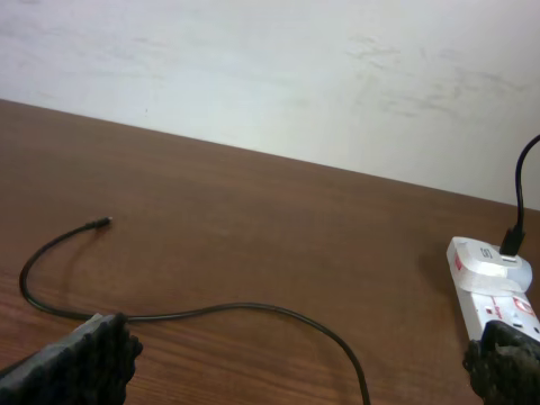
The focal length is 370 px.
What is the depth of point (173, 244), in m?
0.384
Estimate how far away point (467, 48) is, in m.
0.521
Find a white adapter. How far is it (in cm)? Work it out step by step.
Location: (492, 275)
Endpoints: (460, 302), (529, 285)
Size in pixels = sqrt((529 - 460)**2 + (302 - 285)**2) = 71 px
Actual size ~ 6.5 cm
Distance from the camera = focal length * actual size / size in pixels = 370 * 6.5 / 71 = 33.9 cm
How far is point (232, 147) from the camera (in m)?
0.635
